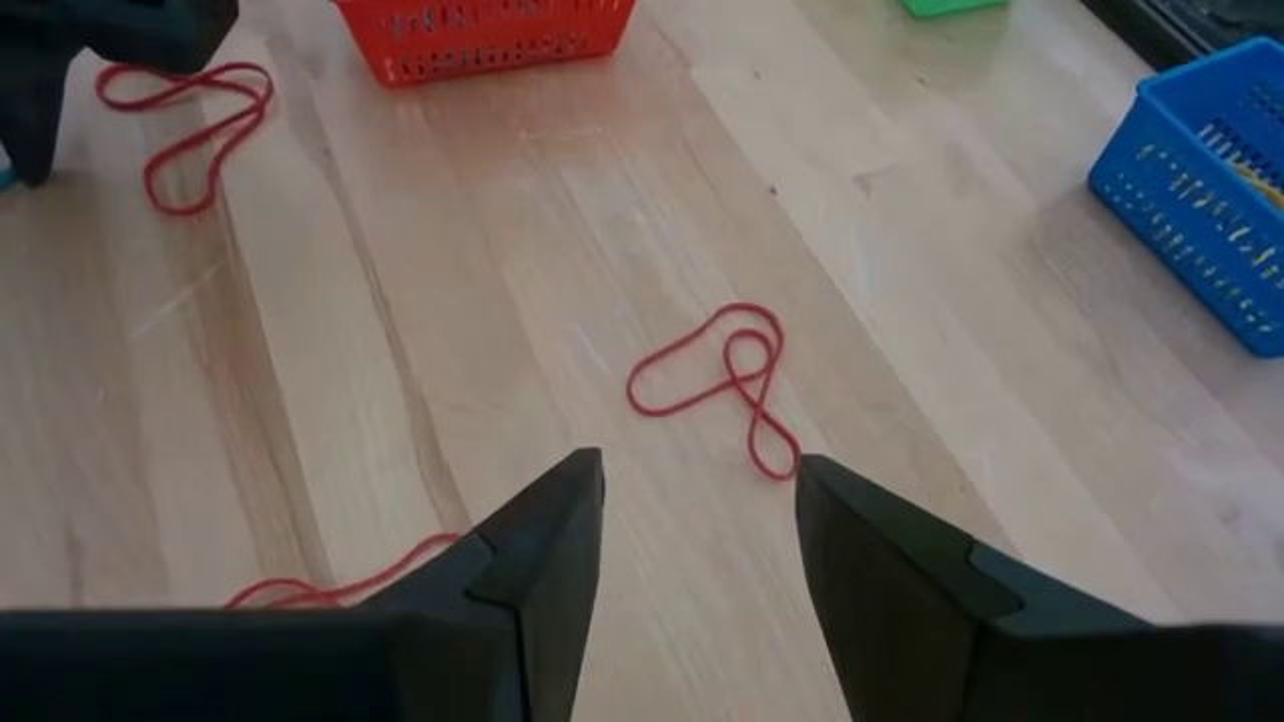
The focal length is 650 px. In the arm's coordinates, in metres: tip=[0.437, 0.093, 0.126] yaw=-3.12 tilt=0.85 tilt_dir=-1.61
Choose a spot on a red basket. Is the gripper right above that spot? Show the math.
Red basket: pixel (426, 39)
Where the gripper would land: (652, 596)
Offset right in the picture ≈ -0.105 m
Offset up in the picture ≈ 0.235 m
Picture right, in the arm's axes = (cos(yaw), sin(yaw)) = (cos(-3.12), sin(-3.12)) = (-1.000, -0.022)
Picture up, in the arm's axes = (-sin(yaw), cos(yaw)) = (0.022, -1.000)
Move = offset right * picture right + offset up * picture up = -0.105 * (-1.000, -0.022) + 0.235 * (0.022, -1.000) = (0.110, -0.233) m
Goal = tip + move = (0.437, 0.093) + (0.110, -0.233) = (0.547, -0.140) m
Length of the move = sqrt(0.110^2 + (-0.233)^2) = 0.258 m
Lined up (within 0.02 m)? 0.258 >= 0.02, so no
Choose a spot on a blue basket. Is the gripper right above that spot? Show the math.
Blue basket: pixel (1188, 217)
Where the gripper would land: (652, 596)
Offset right in the picture ≈ 0.260 m
Offset up in the picture ≈ 0.173 m
Picture right, in the arm's axes = (cos(yaw), sin(yaw)) = (cos(-3.12), sin(-3.12)) = (-1.000, -0.022)
Picture up, in the arm's axes = (-sin(yaw), cos(yaw)) = (0.022, -1.000)
Move = offset right * picture right + offset up * picture up = 0.260 * (-1.000, -0.022) + 0.173 * (0.022, -1.000) = (-0.256, -0.179) m
Goal = tip + move = (0.437, 0.093) + (-0.256, -0.179) = (0.181, -0.086) m
Length of the move = sqrt((-0.256)^2 + (-0.179)^2) = 0.312 m
Lined up (within 0.02 m)? 0.312 >= 0.02, so no
